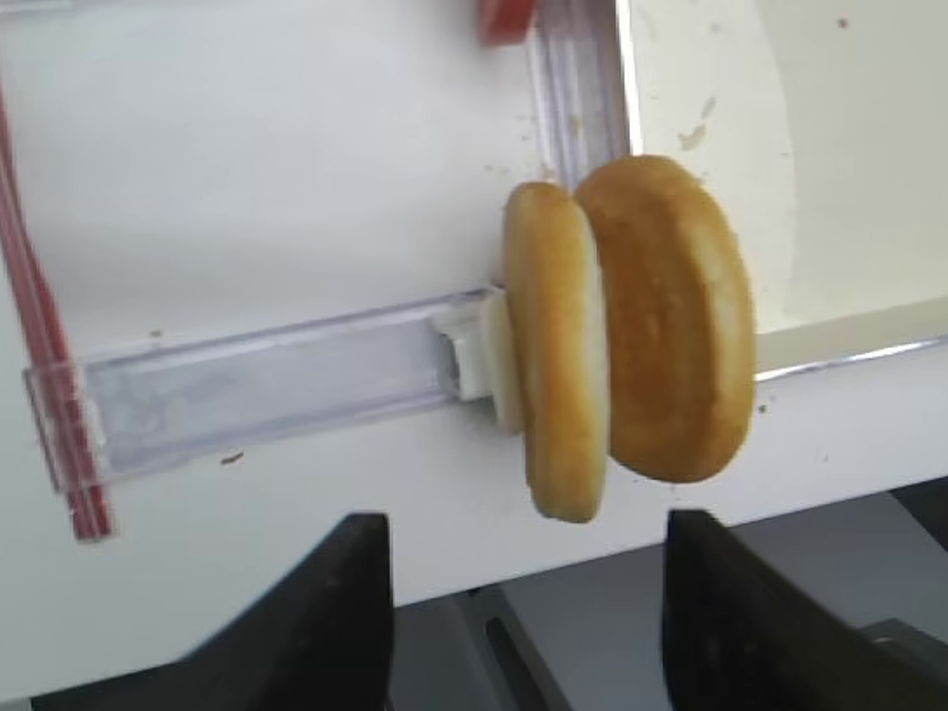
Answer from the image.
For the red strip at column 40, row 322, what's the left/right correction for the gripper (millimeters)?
left by 145 millimeters
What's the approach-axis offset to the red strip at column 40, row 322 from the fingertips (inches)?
about 5.7 inches
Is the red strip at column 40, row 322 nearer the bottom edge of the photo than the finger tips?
no
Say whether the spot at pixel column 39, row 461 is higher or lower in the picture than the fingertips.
higher
